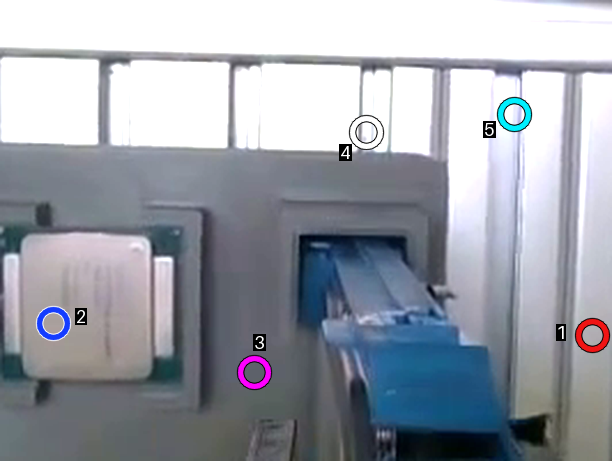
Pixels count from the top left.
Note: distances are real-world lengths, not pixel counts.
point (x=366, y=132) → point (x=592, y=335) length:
9.2 centimeters
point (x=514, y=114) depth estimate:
27.3 centimeters
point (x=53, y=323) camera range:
25.9 centimeters
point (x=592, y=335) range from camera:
27.8 centimeters
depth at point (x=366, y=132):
27.3 centimeters
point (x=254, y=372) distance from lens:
27.3 centimeters
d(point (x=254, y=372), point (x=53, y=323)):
5.9 centimeters
